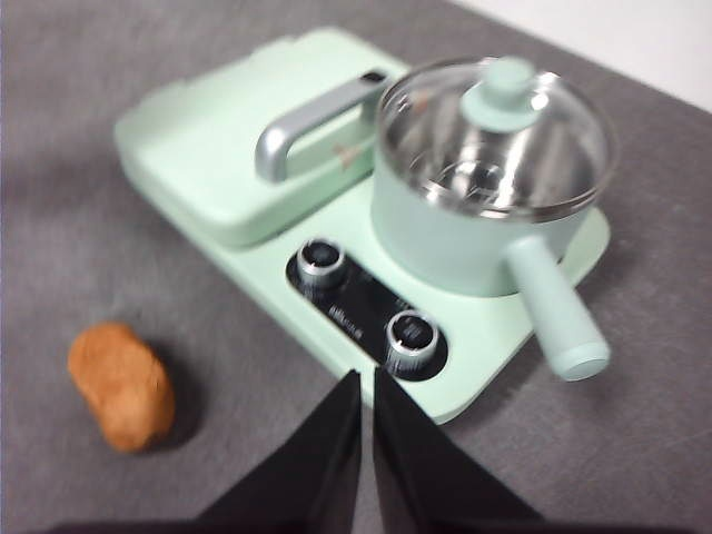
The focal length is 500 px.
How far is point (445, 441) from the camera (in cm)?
8.6
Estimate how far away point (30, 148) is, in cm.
51.4
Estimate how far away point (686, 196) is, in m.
0.52
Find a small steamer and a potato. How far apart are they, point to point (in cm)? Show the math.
Small steamer: pixel (477, 213), depth ~ 29.6 cm
Potato: pixel (120, 385), depth ~ 31.5 cm
Offset in the image plane ~ 24.3 cm
Depth offset = 31.5 - 29.6 = 1.9 cm
Total distance = sqrt(offset in the image plane**2 + depth offset**2) = sqrt(24.3**2 + 1.9**2) = 24.4 cm
